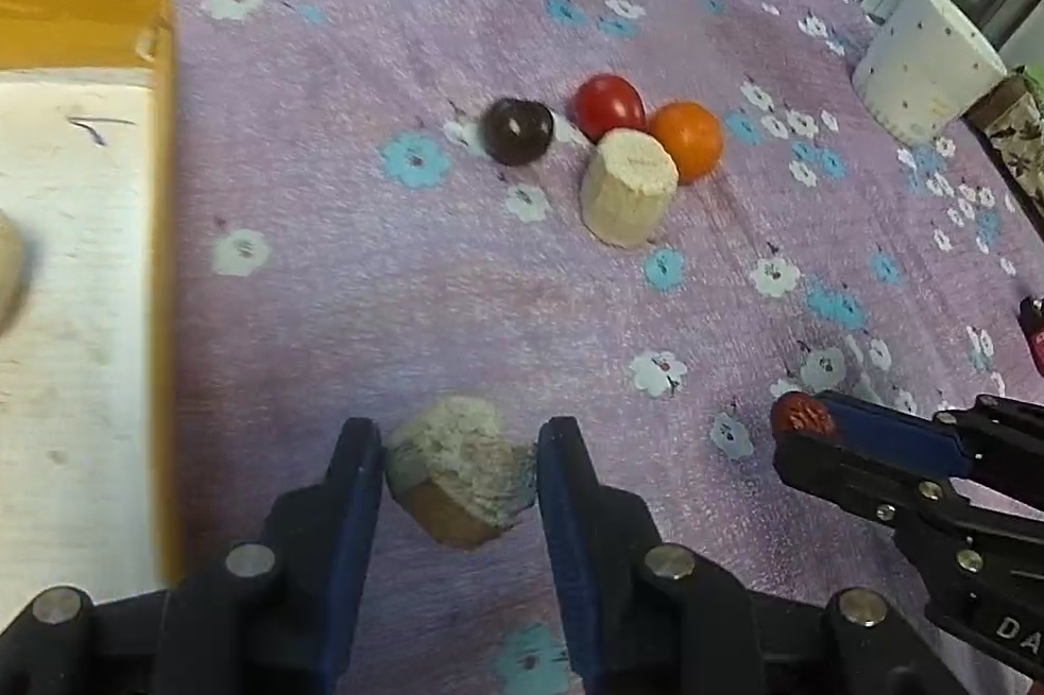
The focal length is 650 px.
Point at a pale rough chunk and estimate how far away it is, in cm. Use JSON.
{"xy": [462, 471], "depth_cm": 10.4}
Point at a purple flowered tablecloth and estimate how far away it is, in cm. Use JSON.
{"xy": [361, 45], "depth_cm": 25.3}
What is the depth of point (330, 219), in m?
0.205
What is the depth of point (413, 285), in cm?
20.1
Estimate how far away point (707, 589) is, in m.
0.071
